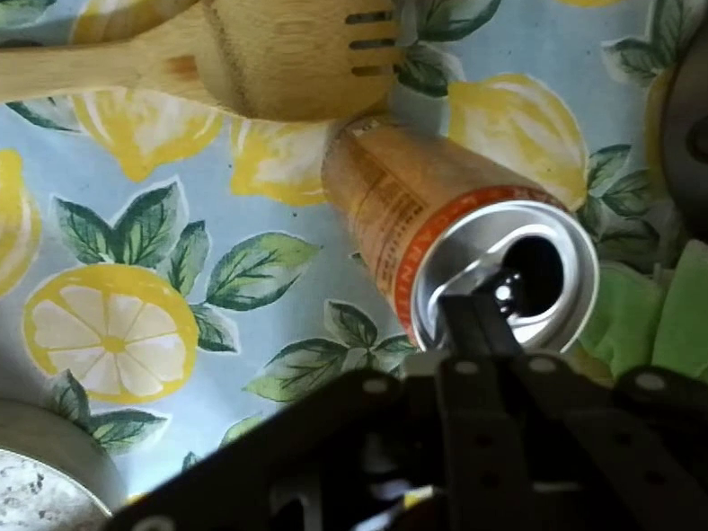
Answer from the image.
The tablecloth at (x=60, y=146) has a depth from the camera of 11.2 in.
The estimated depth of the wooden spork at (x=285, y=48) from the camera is 11.2 in.
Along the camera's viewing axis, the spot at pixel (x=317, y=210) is 12.6 in out.
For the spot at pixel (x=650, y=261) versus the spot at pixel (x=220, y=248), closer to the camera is the spot at pixel (x=220, y=248).
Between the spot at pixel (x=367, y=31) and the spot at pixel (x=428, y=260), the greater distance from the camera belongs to the spot at pixel (x=367, y=31).
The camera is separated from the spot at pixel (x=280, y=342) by 13.4 in.
